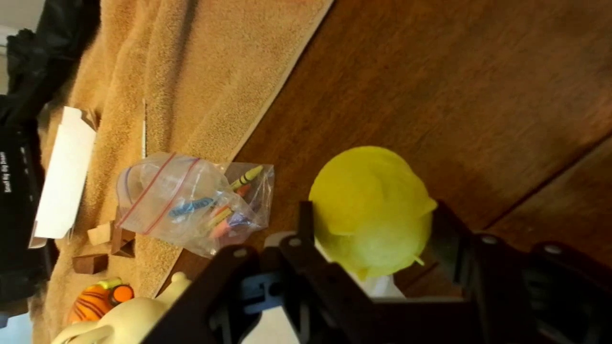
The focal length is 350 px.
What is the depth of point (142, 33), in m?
0.365
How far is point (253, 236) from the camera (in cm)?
31.3
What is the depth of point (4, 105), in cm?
60.1
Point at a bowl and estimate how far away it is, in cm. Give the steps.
Location: (366, 191)
Edge pixels: (363, 146), (385, 275)
Apparent size = √((385 − 363)² + (275 − 146)²) = 131 px
Physical size ≈ 5.7 cm
Depth = focal length × physical size ÷ apparent size = 350 × 5.7 ÷ 131 = 15.2 cm
